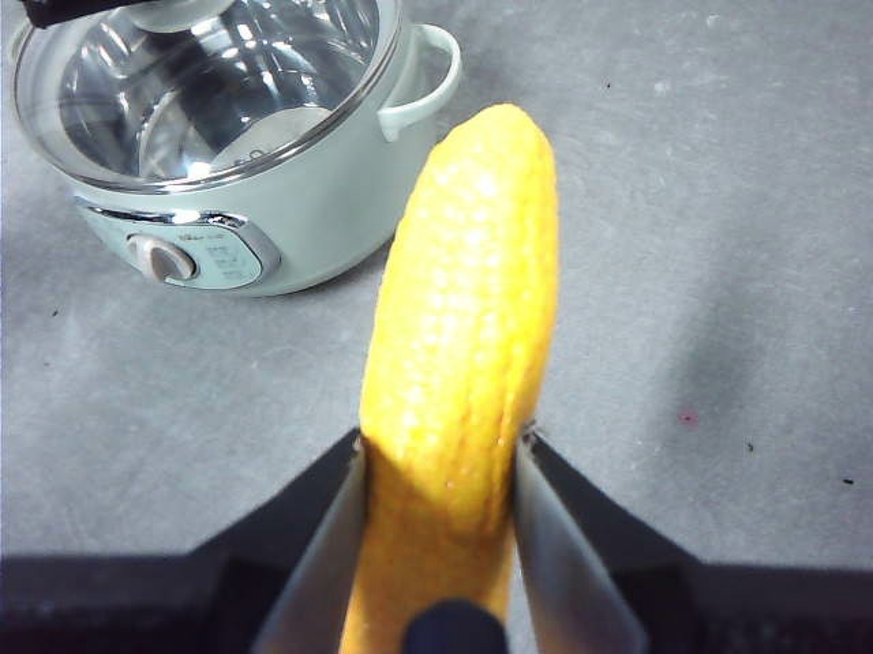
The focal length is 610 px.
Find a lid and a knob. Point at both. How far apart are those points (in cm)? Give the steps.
Lid: pixel (143, 98), depth ≈ 45.0 cm
Knob: pixel (158, 259), depth ≈ 36.3 cm
Offset across the image ≈ 13.7 cm
Depth offset = 45.0 - 36.3 = 8.7 cm
Straight-line distance = √(offset across the image² + depth offset²) = √(13.7² + 8.7²) = 16.2 cm
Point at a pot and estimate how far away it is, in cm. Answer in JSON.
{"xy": [240, 143], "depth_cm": 48.7}
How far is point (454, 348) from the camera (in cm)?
11.3
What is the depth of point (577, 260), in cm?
42.9
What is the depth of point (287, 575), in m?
0.08
